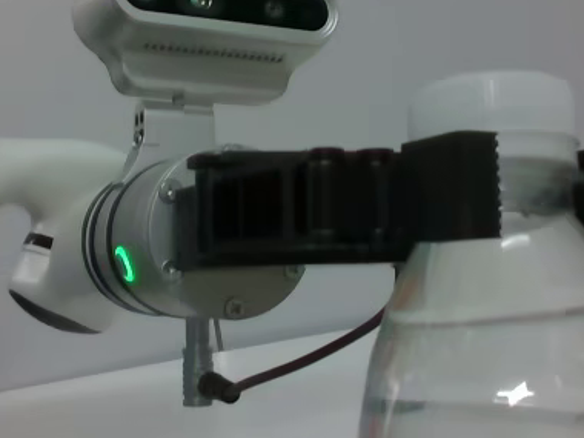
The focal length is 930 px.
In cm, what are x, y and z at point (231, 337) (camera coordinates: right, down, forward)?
(-5.1, 9.9, 78.2)

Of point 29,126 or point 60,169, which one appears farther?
point 29,126

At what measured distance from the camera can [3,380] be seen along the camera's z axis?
75.0 cm

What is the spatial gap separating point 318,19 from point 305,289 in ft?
1.634

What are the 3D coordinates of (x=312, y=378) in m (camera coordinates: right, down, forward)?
(0.016, 0.120, 0.706)

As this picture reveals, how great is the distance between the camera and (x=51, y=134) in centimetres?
70.3

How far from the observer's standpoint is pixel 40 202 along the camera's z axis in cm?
39.5

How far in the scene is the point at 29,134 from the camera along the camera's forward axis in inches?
27.55

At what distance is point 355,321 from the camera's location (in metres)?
0.796

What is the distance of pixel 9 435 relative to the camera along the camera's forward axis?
2.218ft

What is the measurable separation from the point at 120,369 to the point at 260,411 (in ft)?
0.514

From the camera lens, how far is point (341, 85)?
73.1 cm

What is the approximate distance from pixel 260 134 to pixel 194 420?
0.225 m

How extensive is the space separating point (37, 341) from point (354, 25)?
0.354 metres

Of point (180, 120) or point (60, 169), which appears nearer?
point (180, 120)

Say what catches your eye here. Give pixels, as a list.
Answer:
- bottle [517,411]

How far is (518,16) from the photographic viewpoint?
29.01 inches
